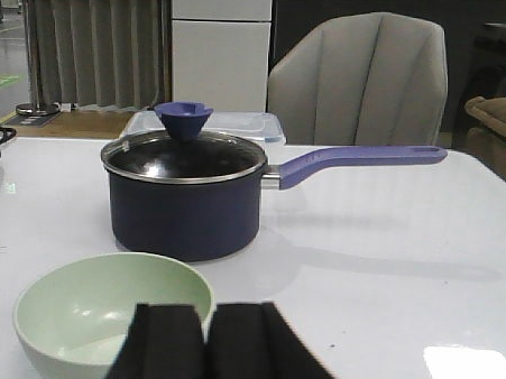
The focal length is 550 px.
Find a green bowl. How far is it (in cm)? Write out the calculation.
Pixel: (72, 317)
Edge pixels: (28, 356), (189, 266)
Size in pixels = √((189 − 28)² + (356 − 266)²) = 184 px
Physical size ≈ 13.7 cm
Distance from the camera = focal length × physical size / size in pixels = 550 × 13.7 / 184 = 41.0 cm
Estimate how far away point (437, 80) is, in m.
1.390
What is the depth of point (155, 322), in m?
0.106
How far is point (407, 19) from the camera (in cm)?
149.1
